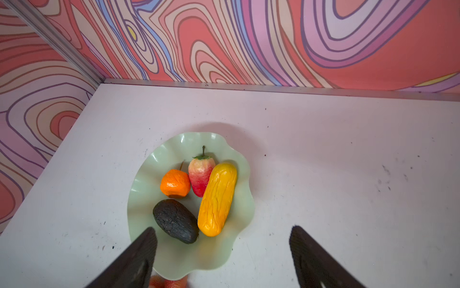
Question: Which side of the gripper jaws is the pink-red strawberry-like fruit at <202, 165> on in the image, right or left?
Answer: Left

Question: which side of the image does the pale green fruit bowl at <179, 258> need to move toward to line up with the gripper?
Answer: Right

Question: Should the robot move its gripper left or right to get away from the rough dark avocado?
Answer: Right

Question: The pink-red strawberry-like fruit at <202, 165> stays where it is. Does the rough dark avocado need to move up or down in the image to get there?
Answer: Up

